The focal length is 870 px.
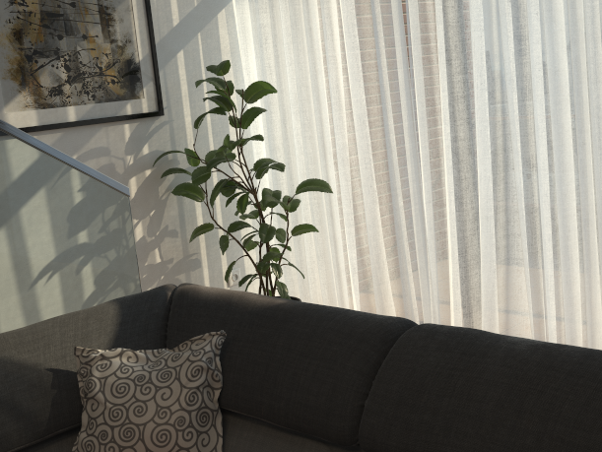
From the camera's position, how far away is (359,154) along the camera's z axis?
13.4 ft

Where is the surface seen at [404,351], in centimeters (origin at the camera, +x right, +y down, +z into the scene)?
(24, 28, 199)

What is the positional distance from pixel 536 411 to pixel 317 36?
2.81 m

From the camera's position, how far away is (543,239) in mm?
3455

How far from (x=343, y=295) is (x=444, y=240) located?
71 cm

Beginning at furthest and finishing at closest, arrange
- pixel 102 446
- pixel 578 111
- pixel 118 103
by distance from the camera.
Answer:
pixel 118 103 → pixel 578 111 → pixel 102 446

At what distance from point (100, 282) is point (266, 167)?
1.52m

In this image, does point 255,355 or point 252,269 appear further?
point 252,269

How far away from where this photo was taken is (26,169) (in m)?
2.64

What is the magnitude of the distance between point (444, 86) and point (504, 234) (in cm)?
68

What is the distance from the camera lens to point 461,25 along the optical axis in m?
3.62

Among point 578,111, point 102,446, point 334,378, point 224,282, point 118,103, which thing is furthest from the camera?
point 224,282

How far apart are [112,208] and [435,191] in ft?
5.05

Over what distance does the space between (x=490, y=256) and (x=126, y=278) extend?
1544 mm

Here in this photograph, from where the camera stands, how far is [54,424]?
7.51ft

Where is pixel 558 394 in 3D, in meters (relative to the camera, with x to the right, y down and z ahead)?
(0.50, 0.33, 1.68)

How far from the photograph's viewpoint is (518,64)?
11.0 ft

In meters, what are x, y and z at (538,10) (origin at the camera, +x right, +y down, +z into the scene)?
(0.91, -0.83, 3.27)

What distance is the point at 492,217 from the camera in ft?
11.8

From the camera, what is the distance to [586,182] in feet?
10.6

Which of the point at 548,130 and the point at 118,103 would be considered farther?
the point at 118,103

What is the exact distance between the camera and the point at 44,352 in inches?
93.8

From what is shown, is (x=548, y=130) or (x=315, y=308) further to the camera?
(x=548, y=130)
